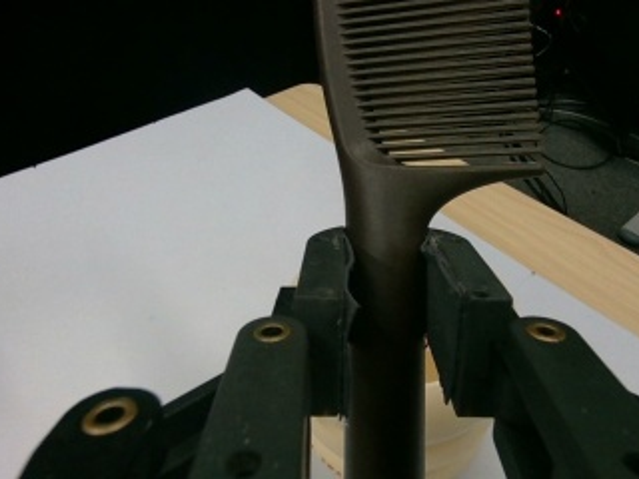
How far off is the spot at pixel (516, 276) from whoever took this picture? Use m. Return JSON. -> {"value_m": 0.304}
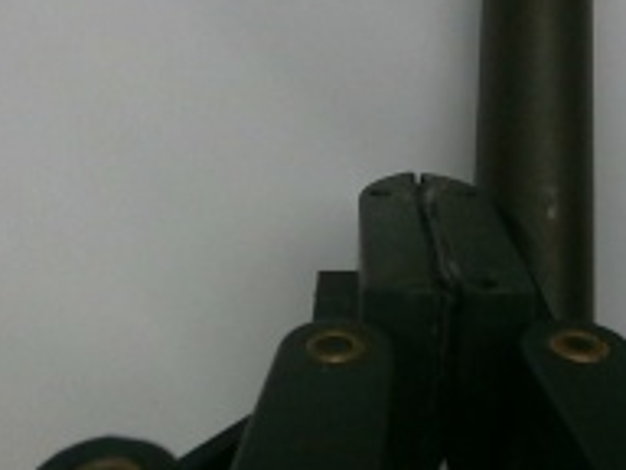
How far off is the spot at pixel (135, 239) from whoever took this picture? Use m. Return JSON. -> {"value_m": 0.119}
